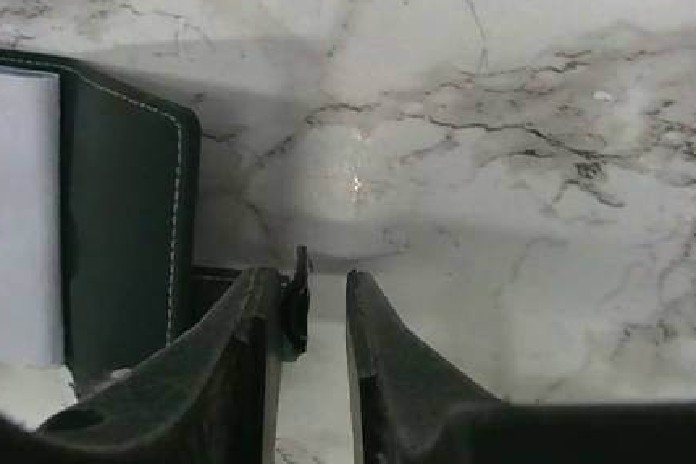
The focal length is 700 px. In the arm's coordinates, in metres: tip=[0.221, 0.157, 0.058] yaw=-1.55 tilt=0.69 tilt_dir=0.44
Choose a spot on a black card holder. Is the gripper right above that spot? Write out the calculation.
Black card holder: pixel (139, 296)
Going straight down, the gripper lands at: (370, 226)
Error right in the image ≈ -0.060 m
Error up in the image ≈ -0.020 m
Image right, in the arm's axes = (cos(yaw), sin(yaw)) = (cos(-1.55), sin(-1.55)) = (0.021, -1.000)
Image up, in the arm's axes = (-sin(yaw), cos(yaw)) = (1.000, 0.021)
Move = error right * image right + error up * image up = -0.060 * (0.021, -1.000) + (-0.020) * (1.000, 0.021) = (-0.021, 0.060) m
Goal = tip + move = (0.221, 0.157) + (-0.021, 0.060) = (0.200, 0.217) m
Distance to move = sqrt((-0.021)^2 + 0.060^2) = 0.064 m
Lined up (within 0.02 m)? 0.064 >= 0.02, so no
